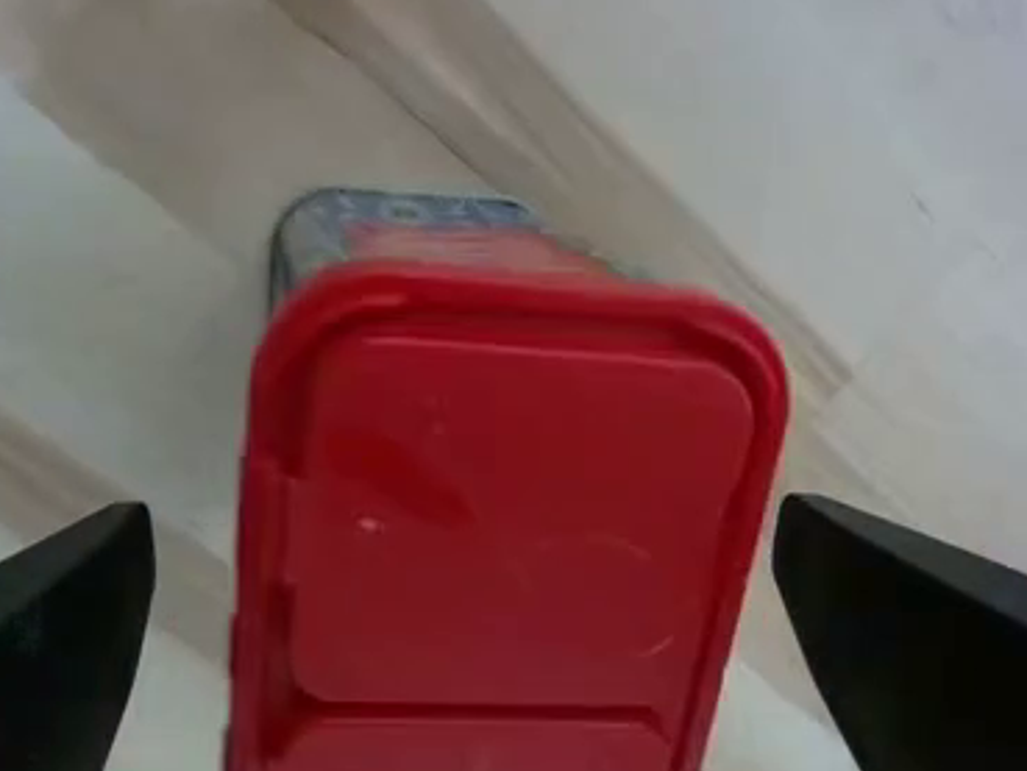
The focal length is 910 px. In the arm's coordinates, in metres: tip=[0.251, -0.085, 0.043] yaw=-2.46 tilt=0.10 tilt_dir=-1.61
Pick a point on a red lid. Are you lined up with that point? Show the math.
Red lid: pixel (488, 569)
Where the gripper would land: (489, 547)
Offset right in the image ≈ -0.005 m
Offset up in the image ≈ 0.012 m (as if seen from straight overhead; perspective puts the point's pixel below the landing spot)
Image right, in the arm's axes = (cos(yaw), sin(yaw)) = (cos(-2.46), sin(-2.46)) = (-0.777, -0.630)
Image up, in the arm's axes = (-sin(yaw), cos(yaw)) = (0.630, -0.777)
Move = offset right × image right + offset up × image up = -0.005 × (-0.777, -0.630) + 0.012 × (0.630, -0.777) = (0.011, -0.006) m
New position = tip + move = (0.251, -0.085) + (0.011, -0.006) = (0.262, -0.091) m
Length of the move = √(0.011² + (-0.006)²) = 0.013 m
Lined up (within 0.02 m)? 0.013 < 0.02, so yes
